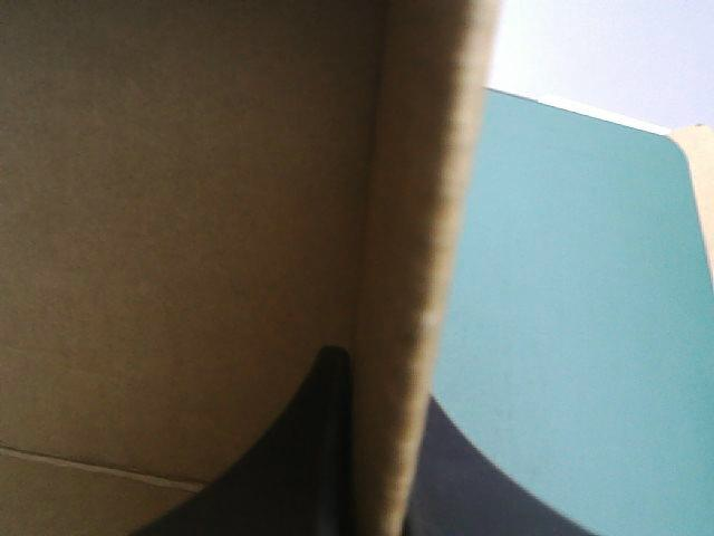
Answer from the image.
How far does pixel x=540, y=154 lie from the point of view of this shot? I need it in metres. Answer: 0.544 metres.
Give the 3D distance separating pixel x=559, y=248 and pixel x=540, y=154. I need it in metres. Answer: 0.099 metres.
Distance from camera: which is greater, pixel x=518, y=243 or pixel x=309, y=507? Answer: Pixel x=518, y=243.
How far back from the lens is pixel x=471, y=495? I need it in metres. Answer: 0.068 metres.
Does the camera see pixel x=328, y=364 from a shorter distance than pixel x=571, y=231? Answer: Yes.
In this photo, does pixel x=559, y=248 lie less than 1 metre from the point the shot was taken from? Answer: Yes.
